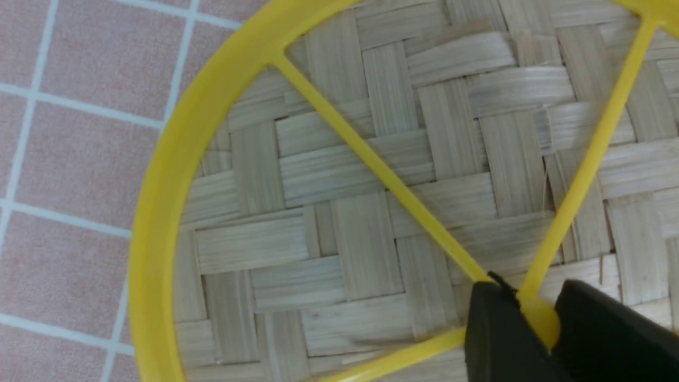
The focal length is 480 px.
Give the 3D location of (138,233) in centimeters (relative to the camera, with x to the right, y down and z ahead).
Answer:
(-6.4, 1.1, 15.1)

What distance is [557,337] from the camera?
0.356ft

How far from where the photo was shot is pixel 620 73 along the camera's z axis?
145mm

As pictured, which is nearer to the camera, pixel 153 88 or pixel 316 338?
pixel 316 338

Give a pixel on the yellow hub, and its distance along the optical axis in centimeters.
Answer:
[540,319], 11.6 centimeters

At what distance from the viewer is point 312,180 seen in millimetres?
147

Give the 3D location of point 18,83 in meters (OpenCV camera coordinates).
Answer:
(-0.116, -0.041, 0.172)

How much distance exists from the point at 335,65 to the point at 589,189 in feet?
0.277

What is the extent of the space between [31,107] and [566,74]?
0.181m

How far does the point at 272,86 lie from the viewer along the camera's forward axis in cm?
15.4

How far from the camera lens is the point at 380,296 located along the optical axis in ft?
0.457

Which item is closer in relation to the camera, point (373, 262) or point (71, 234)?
point (373, 262)

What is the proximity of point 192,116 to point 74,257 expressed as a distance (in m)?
0.070

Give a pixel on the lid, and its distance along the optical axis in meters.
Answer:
(339,212), 0.144 meters

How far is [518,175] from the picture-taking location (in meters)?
0.139

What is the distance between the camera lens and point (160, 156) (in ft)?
0.505

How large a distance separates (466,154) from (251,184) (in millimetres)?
66

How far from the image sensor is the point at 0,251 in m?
0.173
